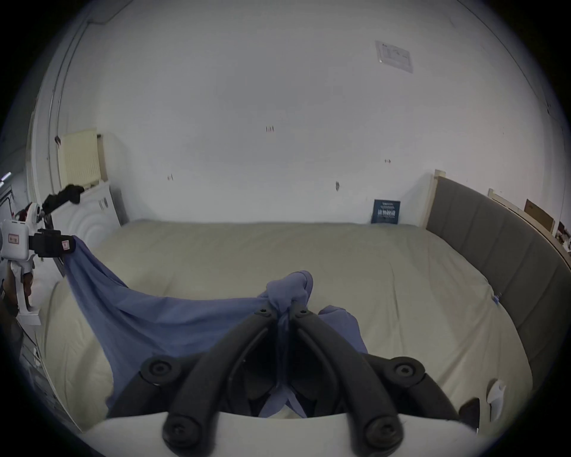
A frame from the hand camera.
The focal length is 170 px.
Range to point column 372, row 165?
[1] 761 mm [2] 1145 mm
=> 1
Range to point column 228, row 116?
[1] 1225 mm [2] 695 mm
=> 2
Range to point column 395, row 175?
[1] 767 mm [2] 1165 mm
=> 1
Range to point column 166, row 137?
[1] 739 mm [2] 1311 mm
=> 1
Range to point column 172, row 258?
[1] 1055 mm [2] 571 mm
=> 2
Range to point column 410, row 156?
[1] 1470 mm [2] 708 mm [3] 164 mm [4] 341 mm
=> 2
